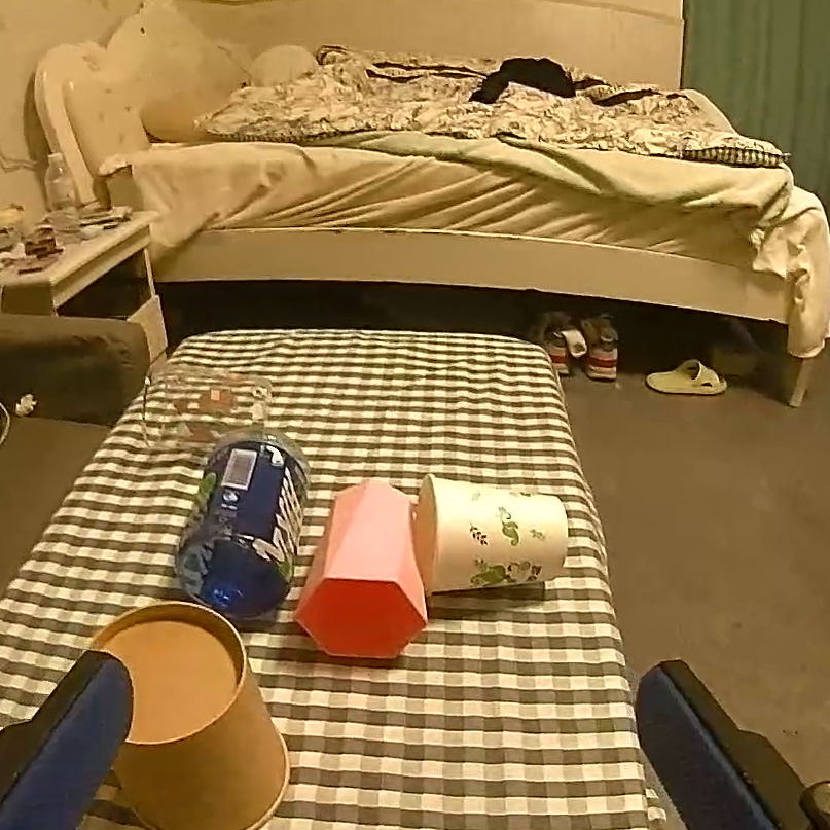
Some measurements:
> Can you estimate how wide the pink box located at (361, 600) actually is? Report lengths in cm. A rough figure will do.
Approx. 6 cm
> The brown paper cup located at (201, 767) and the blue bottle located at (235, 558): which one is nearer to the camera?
The brown paper cup
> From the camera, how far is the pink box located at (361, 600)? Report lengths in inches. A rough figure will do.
Approx. 13 in
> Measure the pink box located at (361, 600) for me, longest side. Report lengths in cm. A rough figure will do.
Approx. 10 cm
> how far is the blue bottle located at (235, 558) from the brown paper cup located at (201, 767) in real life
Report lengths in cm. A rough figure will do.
Approx. 13 cm
